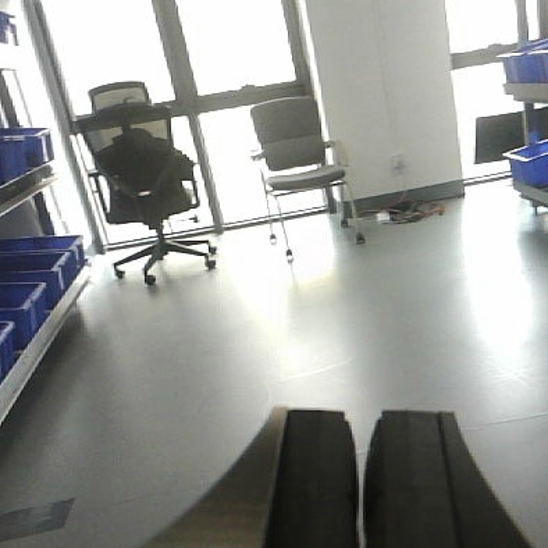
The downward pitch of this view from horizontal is 16 deg.
